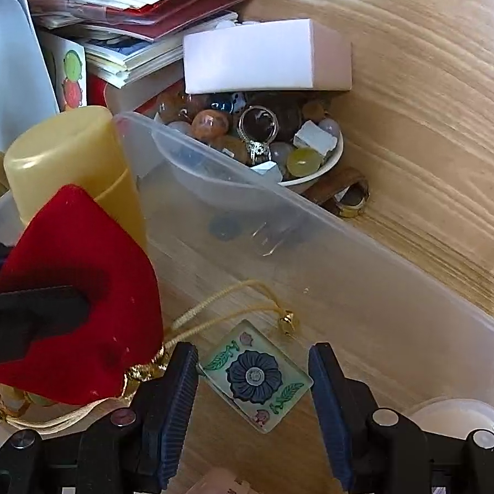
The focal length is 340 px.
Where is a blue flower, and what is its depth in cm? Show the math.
Pixel: (254, 374)
Edges: (235, 397), (273, 357)
Apparent size = sqrt((273 - 235)^2 + (397 - 357)^2) = 55 px
True size: about 1.9 cm
Distance from the camera = focal length * true size / apparent size = 340 * 1.9 / 55 = 11.7 cm
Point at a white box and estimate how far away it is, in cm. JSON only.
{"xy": [288, 53], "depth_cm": 12.7}
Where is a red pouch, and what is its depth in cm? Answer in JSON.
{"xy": [73, 245], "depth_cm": 9.5}
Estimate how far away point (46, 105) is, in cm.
14.9
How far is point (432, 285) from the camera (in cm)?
11.1
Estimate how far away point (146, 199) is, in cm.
21.0
